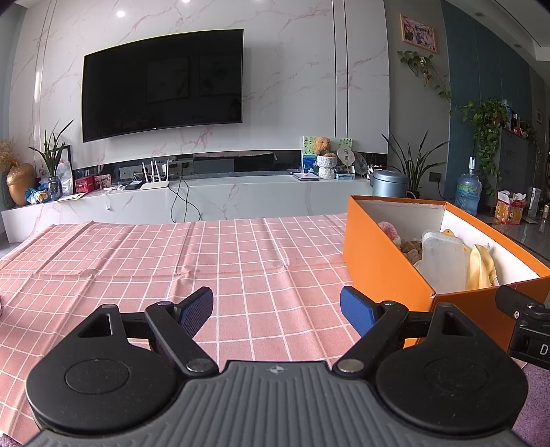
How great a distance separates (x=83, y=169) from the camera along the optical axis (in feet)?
5.111

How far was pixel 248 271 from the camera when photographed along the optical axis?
1.390 ft

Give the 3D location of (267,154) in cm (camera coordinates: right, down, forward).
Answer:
(-7.1, -53.7, 179.7)

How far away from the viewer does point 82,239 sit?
0.531 metres

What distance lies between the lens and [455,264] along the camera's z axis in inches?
10.43

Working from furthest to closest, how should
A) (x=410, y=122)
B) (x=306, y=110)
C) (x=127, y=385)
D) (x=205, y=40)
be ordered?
1. (x=410, y=122)
2. (x=306, y=110)
3. (x=205, y=40)
4. (x=127, y=385)

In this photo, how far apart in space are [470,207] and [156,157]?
9.109 feet

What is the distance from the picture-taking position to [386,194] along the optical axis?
156.0 cm

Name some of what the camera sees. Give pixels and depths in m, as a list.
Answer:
- pink checked tablecloth [144,261]: 0.447 m

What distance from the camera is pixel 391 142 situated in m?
1.897

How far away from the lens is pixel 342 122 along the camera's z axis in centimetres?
178.6

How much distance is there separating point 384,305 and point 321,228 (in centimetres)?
51.0

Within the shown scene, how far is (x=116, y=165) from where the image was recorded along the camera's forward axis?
5.283ft

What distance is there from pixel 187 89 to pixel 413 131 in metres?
1.829

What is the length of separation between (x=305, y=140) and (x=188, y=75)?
94.8cm

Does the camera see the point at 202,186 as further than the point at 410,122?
No

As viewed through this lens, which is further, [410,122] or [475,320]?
[410,122]

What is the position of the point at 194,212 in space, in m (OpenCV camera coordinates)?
(-0.533, -0.107, 1.592)
